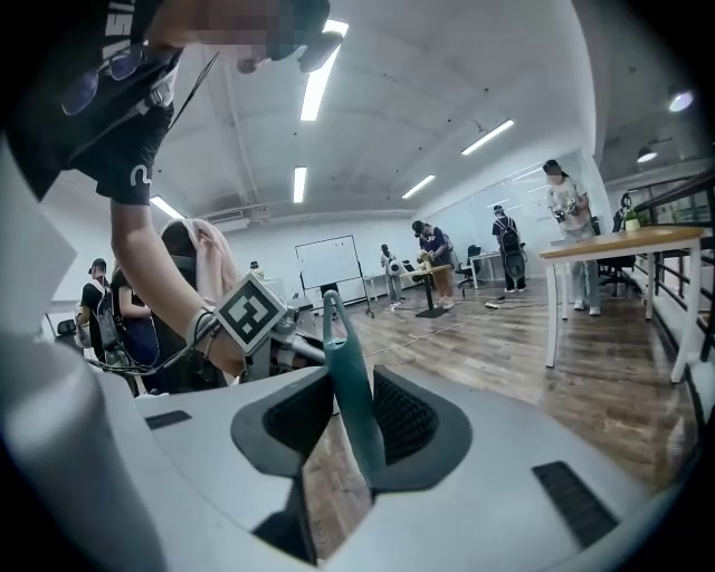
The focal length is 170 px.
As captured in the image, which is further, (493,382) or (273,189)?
(273,189)

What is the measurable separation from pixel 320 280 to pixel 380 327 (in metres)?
1.574

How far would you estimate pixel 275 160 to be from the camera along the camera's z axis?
9.619 ft

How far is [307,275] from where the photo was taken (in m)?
3.356

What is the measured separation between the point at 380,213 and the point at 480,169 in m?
3.274

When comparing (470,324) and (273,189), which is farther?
(273,189)

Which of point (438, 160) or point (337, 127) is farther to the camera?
point (438, 160)

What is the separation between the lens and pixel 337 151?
3.224 m

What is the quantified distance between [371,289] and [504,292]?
11.703ft

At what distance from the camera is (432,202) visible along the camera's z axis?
4.989 m

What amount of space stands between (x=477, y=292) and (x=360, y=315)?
2576 millimetres

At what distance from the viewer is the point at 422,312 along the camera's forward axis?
277.0 centimetres

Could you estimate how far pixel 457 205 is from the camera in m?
4.205

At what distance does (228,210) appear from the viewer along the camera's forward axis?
3.180m

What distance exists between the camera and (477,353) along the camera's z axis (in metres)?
1.182

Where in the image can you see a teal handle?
(340,369)

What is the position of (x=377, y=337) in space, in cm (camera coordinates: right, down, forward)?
(28.1, 73.1, 218.6)

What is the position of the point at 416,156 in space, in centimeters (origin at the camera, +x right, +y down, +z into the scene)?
(163.1, -343.7, 381.0)
